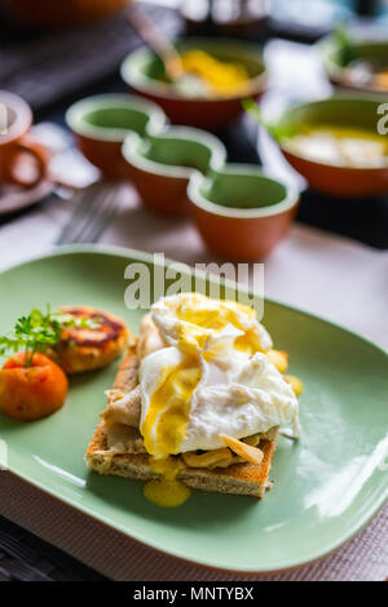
Quick check: how far is the terracotta bowl located at (x=195, y=107) from the toasted bread slice located at (x=188, y=474), in centimetres? 39.2
What's the distance to the terracotta bowl located at (x=195, y=107) from the camera position, in centimetres? 87.8
the camera and the green herb garnish located at (x=270, y=127) less than 120 cm apart? Reply YES or NO. YES
does the camera sit more than 30 cm from the toasted bread slice
Reply YES or NO. YES
Is the poached egg located at (x=208, y=377) less than 120 cm away from where the picture was taken? Reply YES or NO. YES
